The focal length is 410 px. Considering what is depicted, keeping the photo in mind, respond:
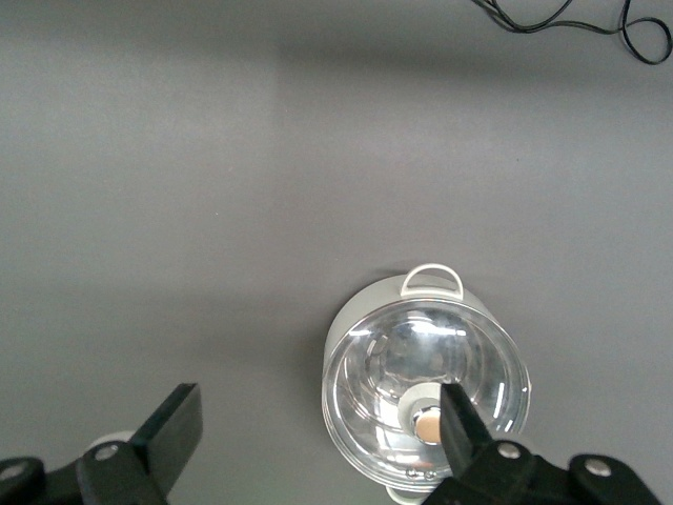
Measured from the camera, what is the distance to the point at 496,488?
0.090 metres

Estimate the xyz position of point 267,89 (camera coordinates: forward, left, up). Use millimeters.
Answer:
(547, 97, 221)

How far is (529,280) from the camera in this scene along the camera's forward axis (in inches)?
22.81

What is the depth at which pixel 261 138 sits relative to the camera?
0.557 metres

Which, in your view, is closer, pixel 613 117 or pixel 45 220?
pixel 613 117

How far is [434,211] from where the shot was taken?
22.35 inches

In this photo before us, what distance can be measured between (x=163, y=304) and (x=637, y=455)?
2.463 feet

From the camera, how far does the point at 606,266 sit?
1.883 feet

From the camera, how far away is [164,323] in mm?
600

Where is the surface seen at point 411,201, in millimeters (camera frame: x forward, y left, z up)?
(566, -100, 73)

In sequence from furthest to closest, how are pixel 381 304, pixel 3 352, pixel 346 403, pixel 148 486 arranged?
pixel 3 352
pixel 346 403
pixel 381 304
pixel 148 486

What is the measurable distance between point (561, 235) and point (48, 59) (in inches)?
29.30

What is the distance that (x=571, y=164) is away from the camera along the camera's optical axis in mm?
554

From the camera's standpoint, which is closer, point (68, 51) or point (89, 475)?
point (89, 475)

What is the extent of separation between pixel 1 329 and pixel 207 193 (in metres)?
0.380

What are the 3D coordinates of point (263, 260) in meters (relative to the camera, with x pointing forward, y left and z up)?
(0.583, 0.109, -0.009)

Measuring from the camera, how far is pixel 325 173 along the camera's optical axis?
56.2cm

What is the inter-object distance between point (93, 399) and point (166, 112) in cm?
44.6

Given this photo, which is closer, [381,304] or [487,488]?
[487,488]

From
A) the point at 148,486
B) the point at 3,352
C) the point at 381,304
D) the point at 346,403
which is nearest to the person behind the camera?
the point at 148,486

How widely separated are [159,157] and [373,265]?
336 millimetres

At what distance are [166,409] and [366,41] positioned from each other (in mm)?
532

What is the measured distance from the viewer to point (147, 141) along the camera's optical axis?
1.838 feet
